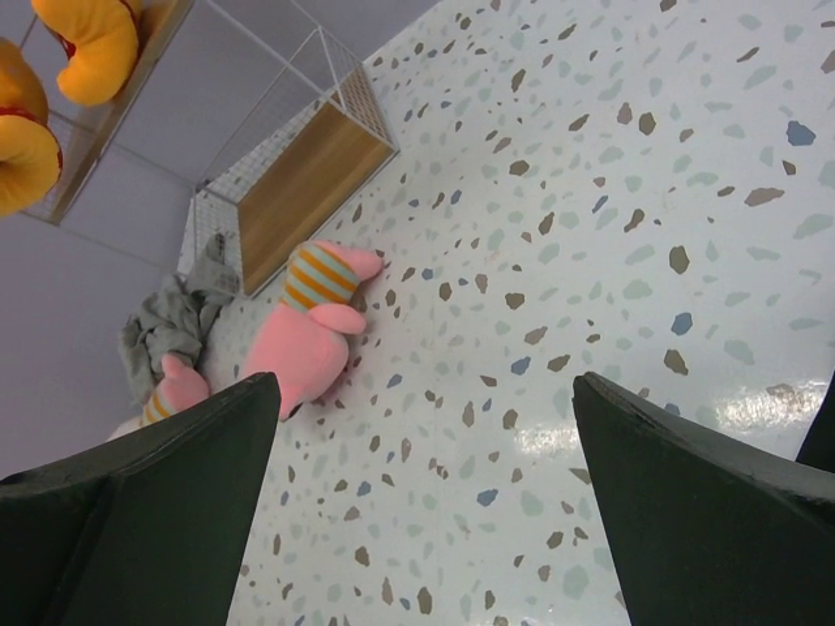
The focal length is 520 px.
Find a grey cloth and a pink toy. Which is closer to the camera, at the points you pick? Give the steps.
Grey cloth: pixel (175, 318), depth: about 74.3 cm
Pink toy: pixel (300, 344), depth: about 48.3 cm
Comparison: 48.3 < 74.3
Closer to the camera: pink toy
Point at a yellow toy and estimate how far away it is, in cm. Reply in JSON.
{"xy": [97, 31], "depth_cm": 41.3}
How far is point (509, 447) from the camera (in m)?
0.387
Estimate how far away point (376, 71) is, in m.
0.672
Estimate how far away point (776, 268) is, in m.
0.305
